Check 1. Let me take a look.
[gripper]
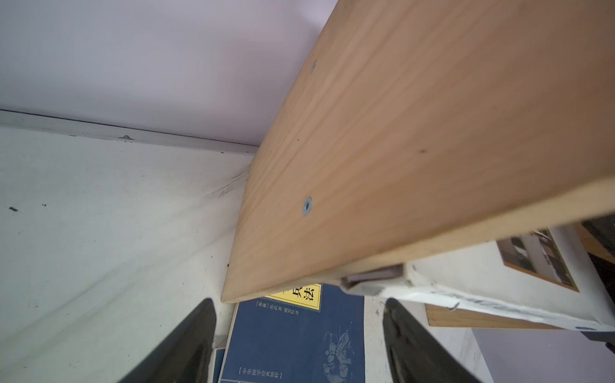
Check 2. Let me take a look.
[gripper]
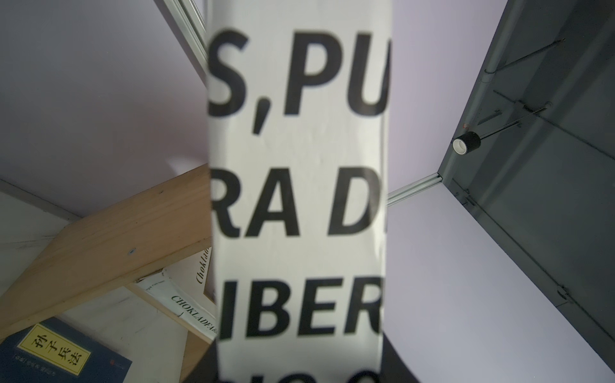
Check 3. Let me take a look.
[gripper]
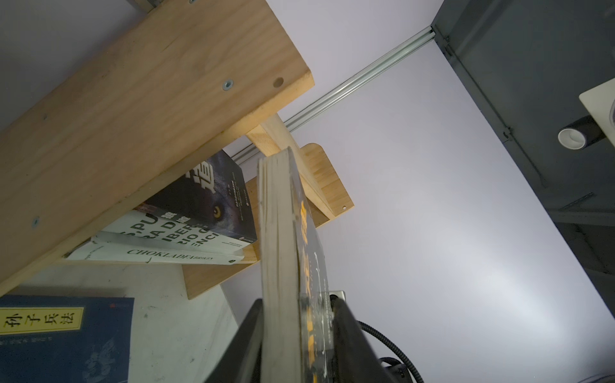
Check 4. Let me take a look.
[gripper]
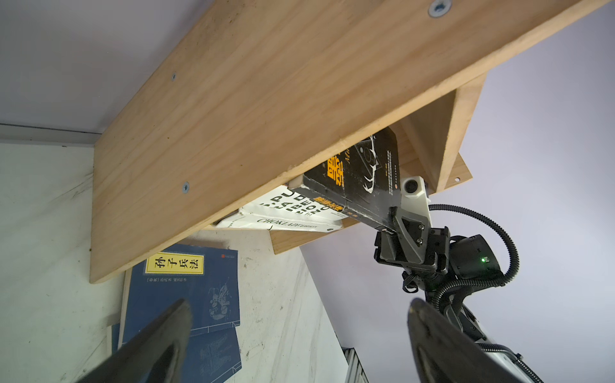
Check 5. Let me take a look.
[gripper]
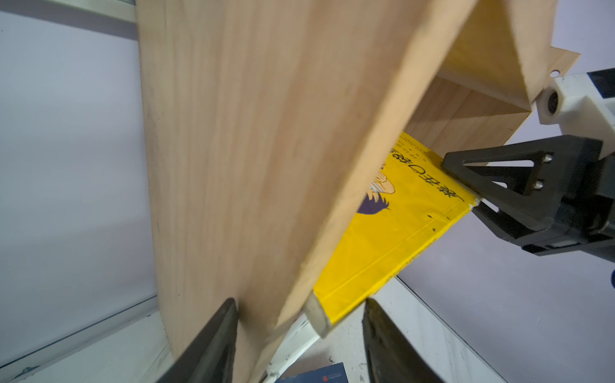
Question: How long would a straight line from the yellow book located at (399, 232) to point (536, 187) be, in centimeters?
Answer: 13.1 cm.

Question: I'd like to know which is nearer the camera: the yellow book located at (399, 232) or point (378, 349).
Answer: Point (378, 349).

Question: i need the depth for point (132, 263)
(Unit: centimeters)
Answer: 30.1 cm.

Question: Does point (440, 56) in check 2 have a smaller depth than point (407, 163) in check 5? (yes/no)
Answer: No.

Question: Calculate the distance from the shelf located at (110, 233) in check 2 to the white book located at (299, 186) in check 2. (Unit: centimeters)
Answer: 40.0 cm.

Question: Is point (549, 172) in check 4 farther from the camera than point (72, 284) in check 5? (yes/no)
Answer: Yes.

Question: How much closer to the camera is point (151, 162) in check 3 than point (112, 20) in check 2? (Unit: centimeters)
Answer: 9.6 cm.

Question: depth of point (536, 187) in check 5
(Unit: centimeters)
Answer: 16.3 cm.

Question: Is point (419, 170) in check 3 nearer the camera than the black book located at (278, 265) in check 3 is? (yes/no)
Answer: No.

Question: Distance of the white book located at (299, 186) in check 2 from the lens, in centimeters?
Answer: 5.1 cm.

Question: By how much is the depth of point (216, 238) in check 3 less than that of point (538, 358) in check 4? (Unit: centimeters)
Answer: 24.0 cm.

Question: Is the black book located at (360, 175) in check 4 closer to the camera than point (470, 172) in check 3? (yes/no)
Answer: Yes.

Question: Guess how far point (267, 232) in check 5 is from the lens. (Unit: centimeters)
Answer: 6.9 cm.

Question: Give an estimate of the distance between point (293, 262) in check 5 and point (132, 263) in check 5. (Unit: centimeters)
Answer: 34.3 cm.

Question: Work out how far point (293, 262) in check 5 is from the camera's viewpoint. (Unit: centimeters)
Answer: 6.2 cm.

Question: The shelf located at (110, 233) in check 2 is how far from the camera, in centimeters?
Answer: 32.3 cm.

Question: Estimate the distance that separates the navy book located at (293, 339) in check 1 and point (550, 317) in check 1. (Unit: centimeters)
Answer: 22.9 cm.

